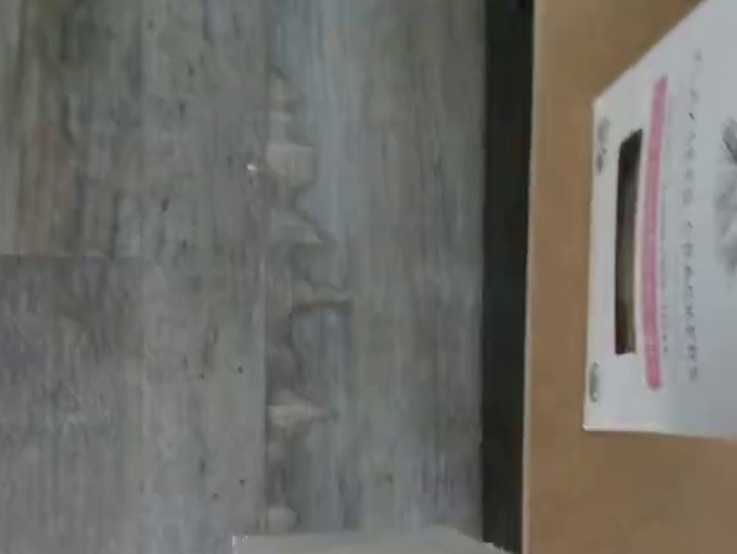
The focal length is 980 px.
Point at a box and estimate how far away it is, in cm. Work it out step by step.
Location: (662, 307)
Edge pixels: (660, 41), (660, 431)
Size in the image = 431 - 41 = 390 px
True size ≈ 11.8 cm
Distance from the camera = focal length × true size / size in the image = 980 × 11.8 / 390 = 29.7 cm
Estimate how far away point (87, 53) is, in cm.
42.8
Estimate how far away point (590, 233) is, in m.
0.359
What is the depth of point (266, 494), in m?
0.429
